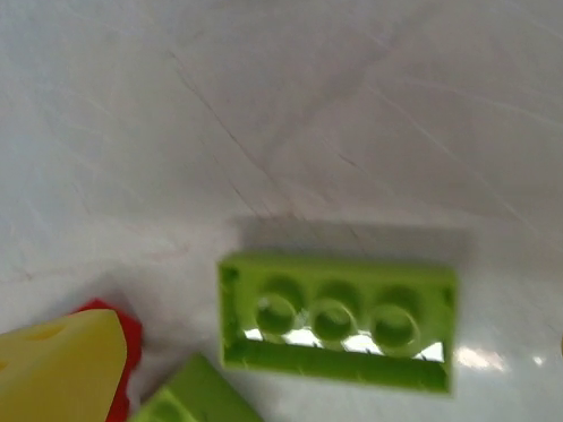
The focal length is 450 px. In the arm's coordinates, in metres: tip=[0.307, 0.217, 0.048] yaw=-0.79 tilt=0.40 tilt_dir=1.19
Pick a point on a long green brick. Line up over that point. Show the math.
Long green brick: at (360, 320)
Going straight down, the gripper lands at: (357, 286)
Error right in the picture ~ 0.001 m
Error up in the picture ~ -0.010 m
Picture right, in the arm's axes = (cos(yaw), sin(yaw)) = (cos(-0.79), sin(-0.79)) = (0.704, -0.710)
Picture up, in the arm's axes = (-sin(yaw), cos(yaw)) = (0.710, 0.704)
Move = error right * picture right + error up * picture up = 0.001 * (0.704, -0.710) + (-0.010) * (0.710, 0.704) = (-0.006, -0.008) m
Goal = tip + move = (0.307, 0.217) + (-0.006, -0.008) = (0.301, 0.209) m
Length of the move = sqrt((-0.006)**2 + (-0.008)**2) = 0.010 m
Lined up to begin with (within 0.02 m)? 0.010 < 0.02, so yes
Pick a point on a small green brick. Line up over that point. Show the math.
Small green brick: at (197, 402)
Going straight down, the gripper lands at: (357, 286)
Error right in the picture ~ -0.046 m
Error up in the picture ~ -0.036 m
Picture right, in the arm's axes = (cos(yaw), sin(yaw)) = (cos(-0.79), sin(-0.79)) = (0.704, -0.710)
Picture up, in the arm's axes = (-sin(yaw), cos(yaw)) = (0.710, 0.704)
Move = error right * picture right + error up * picture up = -0.046 * (0.704, -0.710) + (-0.036) * (0.710, 0.704) = (-0.058, 0.007) m
Goal = tip + move = (0.307, 0.217) + (-0.058, 0.007) = (0.249, 0.224) m
Length of the move = sqrt((-0.058)**2 + 0.007**2) = 0.058 m
Lined up to begin with (within 0.02 m)? 0.058 >= 0.02, so no
